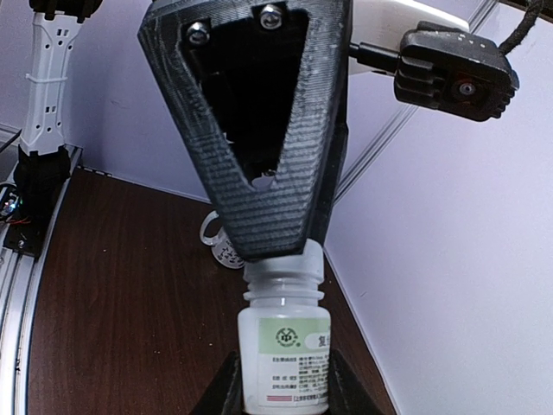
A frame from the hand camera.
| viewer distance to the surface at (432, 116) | 0.717 m |
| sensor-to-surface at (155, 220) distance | 0.575 m |
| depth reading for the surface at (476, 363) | 0.462 m |
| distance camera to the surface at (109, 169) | 0.632 m |
